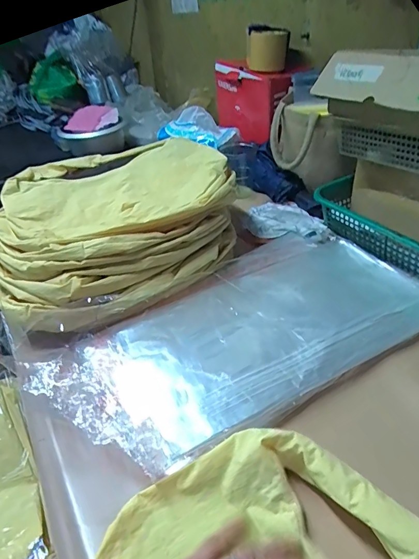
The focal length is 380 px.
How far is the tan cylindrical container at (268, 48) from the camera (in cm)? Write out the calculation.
Endpoints: (267, 25), (267, 73)
Real size ≈ 11.9 cm
Size in pixels = 73 - 25 = 48 px
Distance from the camera = focal length × real size / size in pixels = 380 × 11.9 / 48 = 94.2 cm
